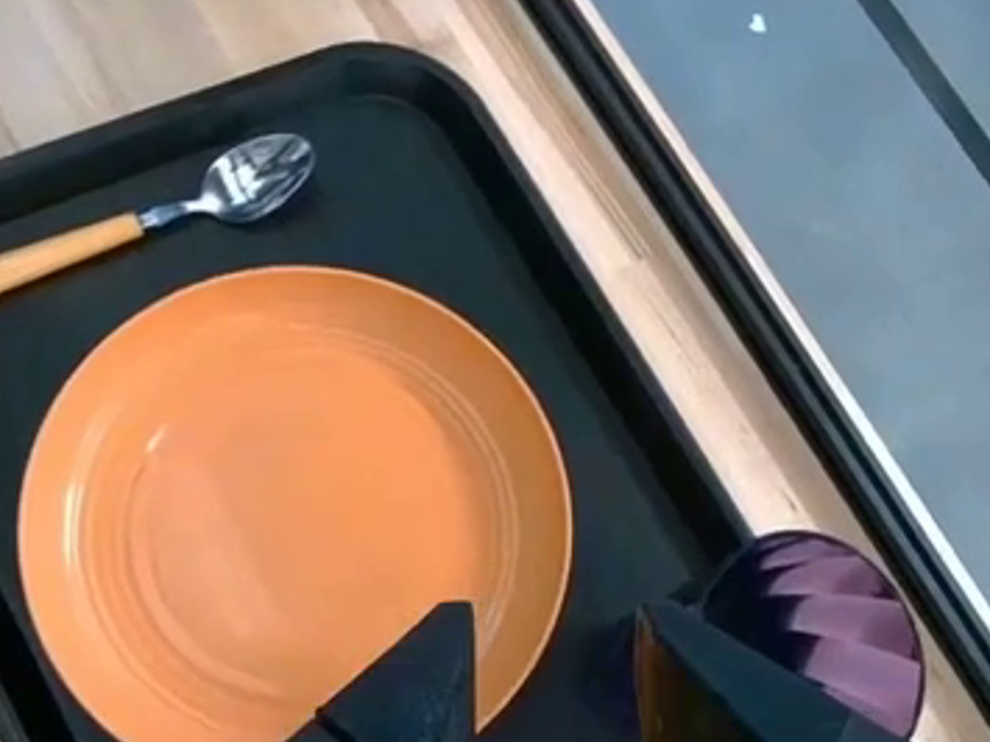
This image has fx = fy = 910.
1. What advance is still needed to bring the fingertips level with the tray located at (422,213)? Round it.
17 in
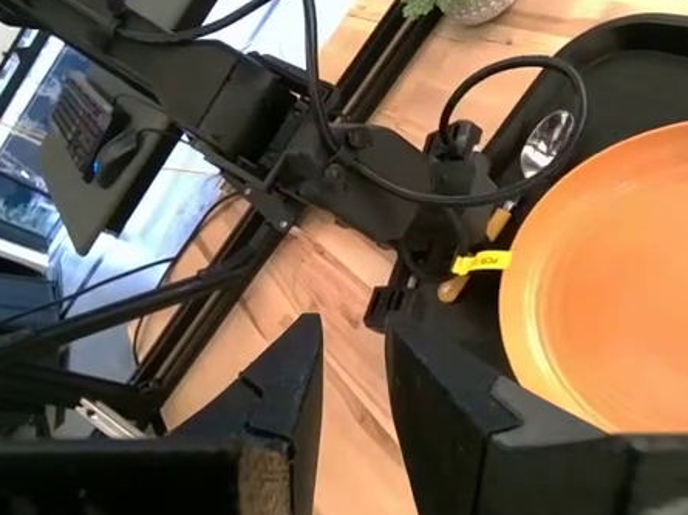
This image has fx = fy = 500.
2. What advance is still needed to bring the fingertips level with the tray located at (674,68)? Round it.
13 in
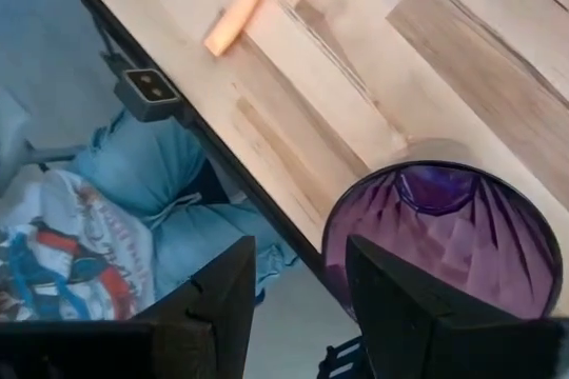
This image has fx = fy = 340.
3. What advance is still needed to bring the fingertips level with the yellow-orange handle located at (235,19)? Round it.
10 in
